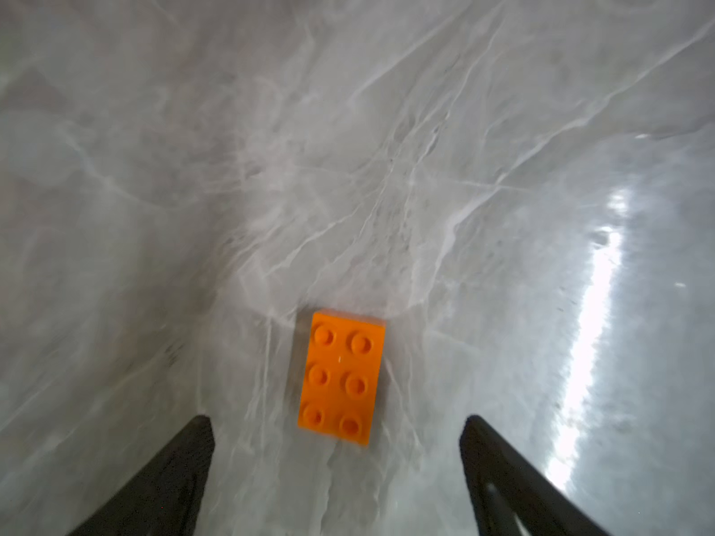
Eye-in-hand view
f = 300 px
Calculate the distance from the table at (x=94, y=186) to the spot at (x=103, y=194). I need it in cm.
0.8cm
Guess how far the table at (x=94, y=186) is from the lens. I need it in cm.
16.9cm
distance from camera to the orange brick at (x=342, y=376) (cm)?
13.0cm
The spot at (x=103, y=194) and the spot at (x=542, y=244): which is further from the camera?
the spot at (x=103, y=194)
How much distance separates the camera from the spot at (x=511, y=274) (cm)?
14.0cm
